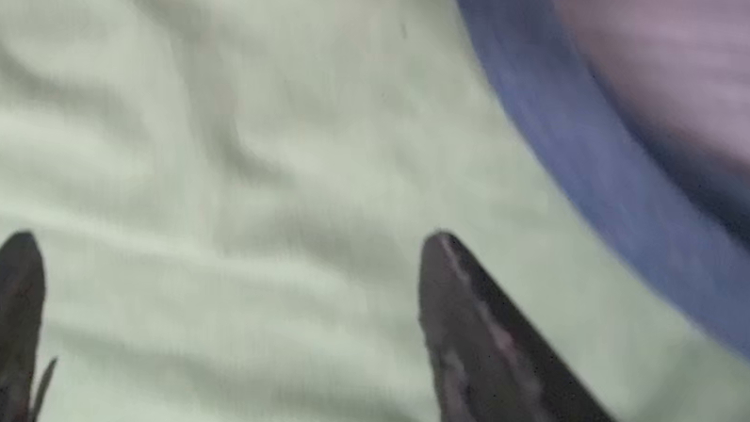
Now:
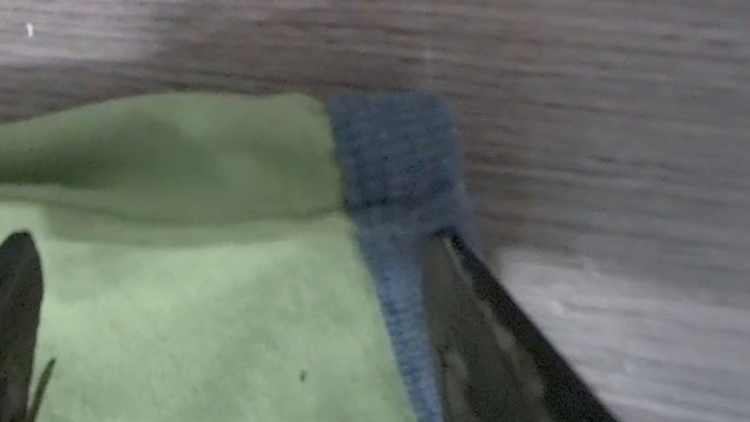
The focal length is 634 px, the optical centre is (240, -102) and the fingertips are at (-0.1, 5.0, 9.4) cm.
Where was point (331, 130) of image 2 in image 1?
out of view
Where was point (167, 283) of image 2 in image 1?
out of view
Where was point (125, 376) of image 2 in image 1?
[274, 34]
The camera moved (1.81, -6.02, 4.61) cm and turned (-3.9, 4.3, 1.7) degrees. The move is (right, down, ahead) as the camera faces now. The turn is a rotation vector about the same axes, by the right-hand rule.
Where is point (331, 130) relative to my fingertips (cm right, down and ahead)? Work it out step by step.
In image 1: out of view, so can't triangulate
Depth by eye ≈ 10.5 cm
Right of the camera ≈ 1.5 cm
Down from the camera ≈ 3.6 cm
Offset = (right, down, depth) − fingertips = (1.5, 3.6, 10.5) − (-0.1, 5.0, 9.4) = (1.6, -1.4, 1.1) cm
Between the fingers? no
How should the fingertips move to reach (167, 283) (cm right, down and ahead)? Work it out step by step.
In image 1: out of view, so can't triangulate
Depth by eye ≈ 11.1 cm
Right of the camera ≈ -1.3 cm
Down from the camera ≈ 6.3 cm
Offset = (right, down, depth) − fingertips = (-1.3, 6.3, 11.1) − (-0.1, 5.0, 9.4) = (-1.2, 1.3, 1.7) cm
Between the fingers? no
